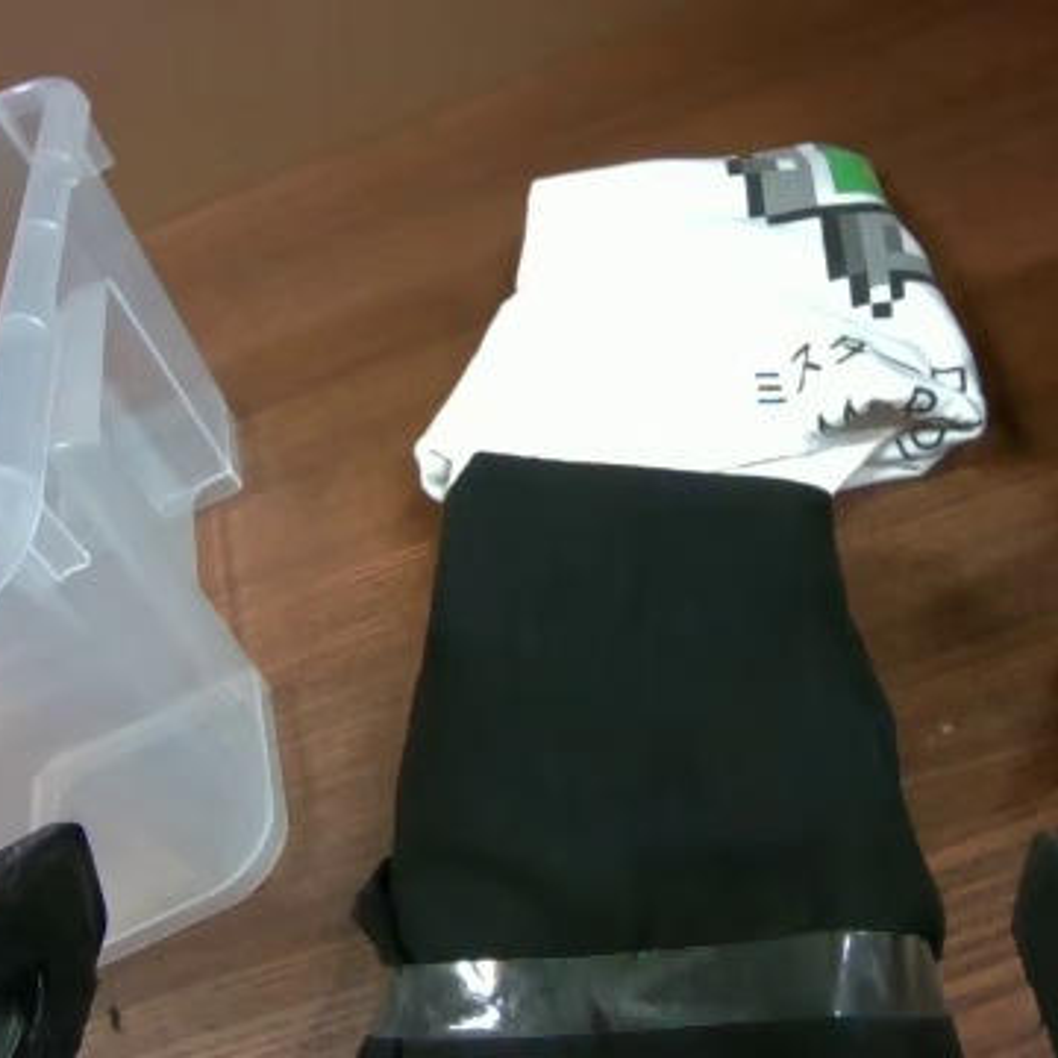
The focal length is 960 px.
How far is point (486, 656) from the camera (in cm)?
19.4
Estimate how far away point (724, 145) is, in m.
0.447
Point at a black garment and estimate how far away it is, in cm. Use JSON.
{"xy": [653, 797], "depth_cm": 17.1}
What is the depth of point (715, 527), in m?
0.212
